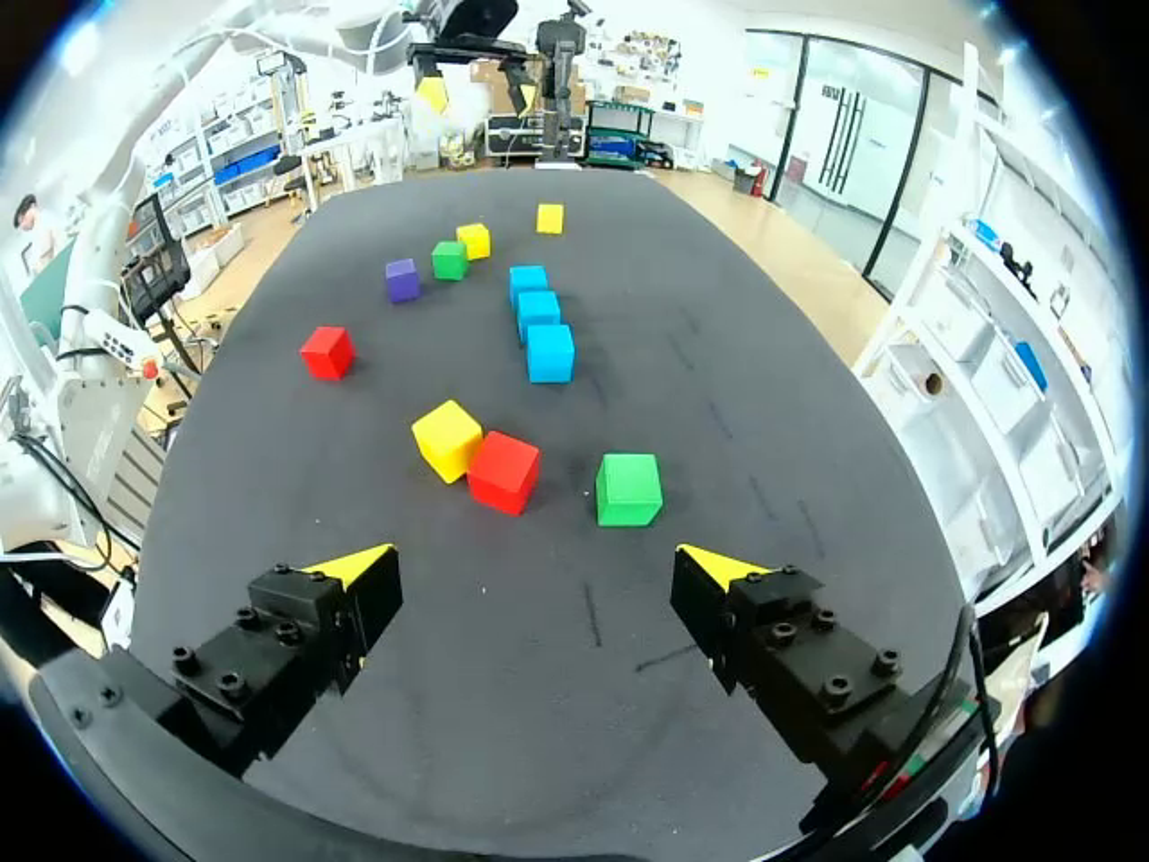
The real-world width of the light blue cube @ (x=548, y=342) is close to 31 mm.
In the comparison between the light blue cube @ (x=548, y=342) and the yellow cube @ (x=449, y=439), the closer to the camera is the yellow cube.
